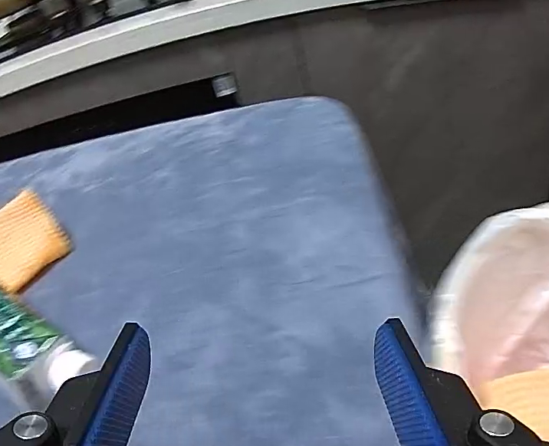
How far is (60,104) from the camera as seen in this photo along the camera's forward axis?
0.774m

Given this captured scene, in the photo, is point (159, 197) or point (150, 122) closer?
point (159, 197)

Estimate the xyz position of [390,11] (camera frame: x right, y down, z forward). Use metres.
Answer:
(0.189, -0.340, 0.699)

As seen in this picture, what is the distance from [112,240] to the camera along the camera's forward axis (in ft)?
1.226

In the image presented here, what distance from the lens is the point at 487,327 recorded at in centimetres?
34.0

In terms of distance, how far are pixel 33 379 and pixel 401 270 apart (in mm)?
231

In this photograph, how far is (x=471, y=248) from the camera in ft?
0.934

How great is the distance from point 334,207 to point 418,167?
58.7 cm

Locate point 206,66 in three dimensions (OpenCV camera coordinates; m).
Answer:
(-0.111, -0.258, 0.752)

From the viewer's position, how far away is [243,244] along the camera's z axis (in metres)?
0.341

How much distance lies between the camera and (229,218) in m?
0.366

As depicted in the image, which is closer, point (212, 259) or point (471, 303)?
point (471, 303)

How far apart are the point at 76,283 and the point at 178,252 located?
84 millimetres

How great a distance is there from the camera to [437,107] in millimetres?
808

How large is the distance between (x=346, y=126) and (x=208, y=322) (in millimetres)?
244

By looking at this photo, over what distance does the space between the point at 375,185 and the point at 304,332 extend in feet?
0.495

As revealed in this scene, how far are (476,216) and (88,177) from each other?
2.644ft

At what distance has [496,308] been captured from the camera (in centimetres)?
33.5

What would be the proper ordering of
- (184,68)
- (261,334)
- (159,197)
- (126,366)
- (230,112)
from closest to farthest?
(126,366)
(261,334)
(159,197)
(230,112)
(184,68)

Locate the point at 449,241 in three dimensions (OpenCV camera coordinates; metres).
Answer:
(0.389, 0.041, 1.009)

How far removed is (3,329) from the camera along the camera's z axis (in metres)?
0.239

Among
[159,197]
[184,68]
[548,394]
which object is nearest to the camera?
[548,394]
